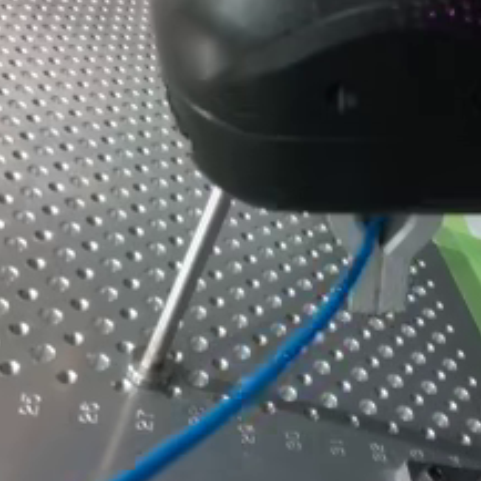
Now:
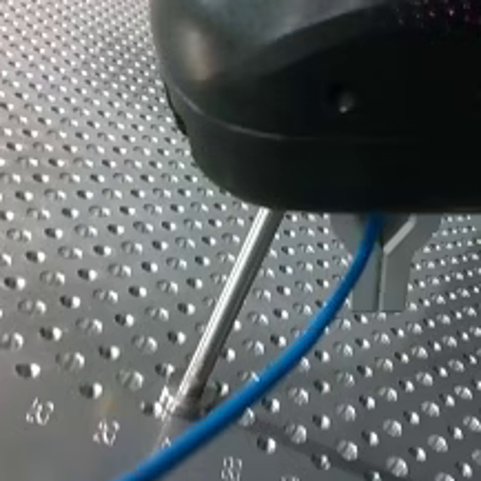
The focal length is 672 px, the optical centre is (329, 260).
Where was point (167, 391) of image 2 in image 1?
[131, 367]
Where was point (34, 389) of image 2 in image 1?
[18, 384]
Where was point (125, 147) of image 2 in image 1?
[39, 114]
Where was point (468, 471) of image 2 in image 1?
[385, 393]
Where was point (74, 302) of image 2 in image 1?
[31, 294]
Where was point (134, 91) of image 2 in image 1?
[32, 44]
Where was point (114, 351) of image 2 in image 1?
[77, 336]
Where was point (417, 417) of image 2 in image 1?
[341, 354]
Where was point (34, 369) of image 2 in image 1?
[14, 365]
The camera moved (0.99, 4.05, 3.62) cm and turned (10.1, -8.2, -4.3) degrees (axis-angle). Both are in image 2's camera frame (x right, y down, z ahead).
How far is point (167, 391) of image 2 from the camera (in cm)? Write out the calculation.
In image 1: (131, 367)
Lens distortion: small
Without the rotation = (131, 367) rotated by (-10.1, 8.2, 4.3) degrees = (214, 476)
Disparity in y = 476 − 391 = 85 px
Pixels from centre = 476 − 260 = 216 px
Depth = (focal length × move down − pixels from centre × move ahead) ÷ disparity = (672 × 4.05 − 216 × 3.62) ÷ 85 = (2721.6 − 781.92) ÷ 85 = 1939.68 ÷ 85 = 22.8 cm
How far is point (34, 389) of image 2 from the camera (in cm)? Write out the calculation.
In image 1: (18, 384)
Lens distortion: small
Without the rotation = (18, 384) rotated by (-10.1, 8.2, 4.3) degrees = (105, 481)
Disparity in y = 481 − 389 = 92 px
Pixels from centre = 481 − 260 = 221 px
Depth = (focal length × move down − pixels from centre × move ahead) ÷ disparity = (672 × 4.05 − 221 × 3.62) ÷ 92 = (2721.6 − 800.02) ÷ 92 = 1921.58 ÷ 92 = 20.9 cm
